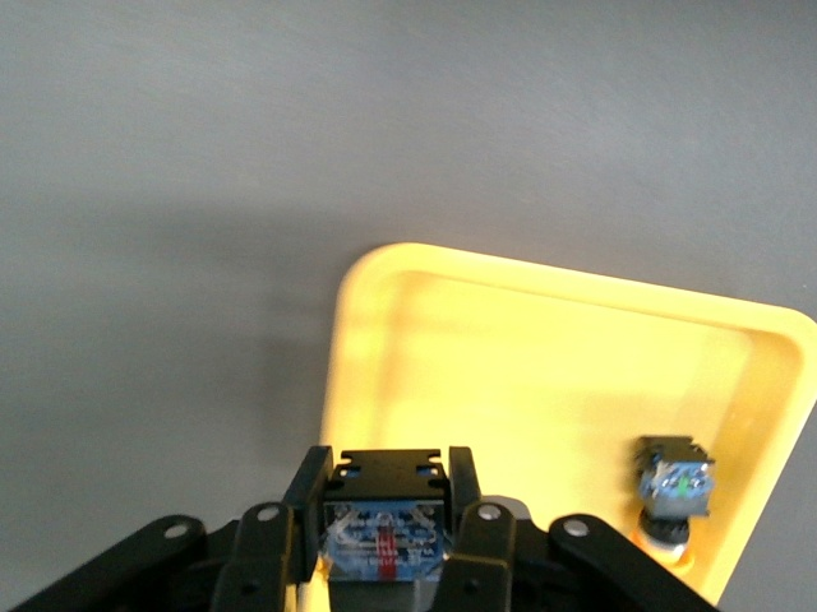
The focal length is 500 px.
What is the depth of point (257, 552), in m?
0.099
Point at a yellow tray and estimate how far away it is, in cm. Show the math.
Pixel: (529, 364)
Edges: (341, 289), (782, 468)
Size in pixels = sqrt((782 - 341)^2 + (468 - 289)^2) = 476 px
Real size ≈ 27.1 cm
Depth = focal length * real size / size in pixels = 500 * 27.1 / 476 = 28.5 cm
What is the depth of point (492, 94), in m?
0.251
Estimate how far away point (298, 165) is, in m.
0.265
